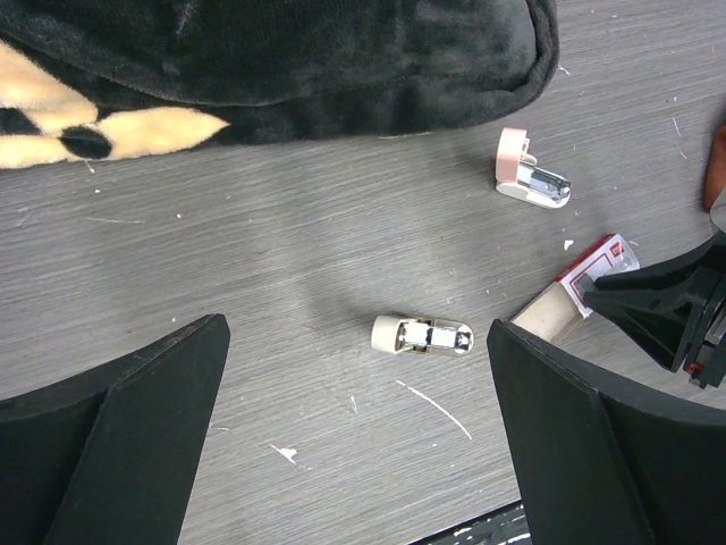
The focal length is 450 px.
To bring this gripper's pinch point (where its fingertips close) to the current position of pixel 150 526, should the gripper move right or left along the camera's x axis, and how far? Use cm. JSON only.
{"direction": "left", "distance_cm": 4.4}

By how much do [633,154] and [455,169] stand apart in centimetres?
16.7

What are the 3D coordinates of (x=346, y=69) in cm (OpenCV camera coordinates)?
(-1.0, -12.0, 26.1)

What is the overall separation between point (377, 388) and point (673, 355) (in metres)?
0.210

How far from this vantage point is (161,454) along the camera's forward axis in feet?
0.331

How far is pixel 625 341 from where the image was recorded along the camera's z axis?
15.02 inches

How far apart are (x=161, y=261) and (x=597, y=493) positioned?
0.981 ft

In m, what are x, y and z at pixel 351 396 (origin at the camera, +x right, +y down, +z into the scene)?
(-0.009, 0.092, 0.336)

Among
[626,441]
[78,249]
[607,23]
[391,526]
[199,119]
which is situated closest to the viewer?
[626,441]

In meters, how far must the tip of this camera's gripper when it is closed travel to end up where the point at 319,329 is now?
0.186

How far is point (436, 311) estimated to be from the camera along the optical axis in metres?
0.349

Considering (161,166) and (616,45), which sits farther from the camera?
(616,45)

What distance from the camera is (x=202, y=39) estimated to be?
214mm

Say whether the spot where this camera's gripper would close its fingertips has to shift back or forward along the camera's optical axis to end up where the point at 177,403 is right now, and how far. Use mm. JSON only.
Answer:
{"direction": "back", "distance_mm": 41}

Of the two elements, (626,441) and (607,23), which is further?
(607,23)

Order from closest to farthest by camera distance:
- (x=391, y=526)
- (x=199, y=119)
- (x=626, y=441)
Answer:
(x=626, y=441), (x=199, y=119), (x=391, y=526)

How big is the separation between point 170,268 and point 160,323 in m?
0.039

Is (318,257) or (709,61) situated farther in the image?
(709,61)

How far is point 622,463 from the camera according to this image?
0.074m

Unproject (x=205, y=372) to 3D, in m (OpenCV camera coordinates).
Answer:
(-0.046, 0.029, 0.128)

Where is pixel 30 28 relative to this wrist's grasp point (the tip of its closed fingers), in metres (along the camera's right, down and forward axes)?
(-0.139, -0.121, 0.038)

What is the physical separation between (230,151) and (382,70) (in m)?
0.123

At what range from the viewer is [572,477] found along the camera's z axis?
9.1 cm

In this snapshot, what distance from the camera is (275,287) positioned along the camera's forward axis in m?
0.326

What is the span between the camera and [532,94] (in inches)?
11.51

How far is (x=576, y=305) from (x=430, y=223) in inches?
5.48

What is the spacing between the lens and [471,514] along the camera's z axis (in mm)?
353
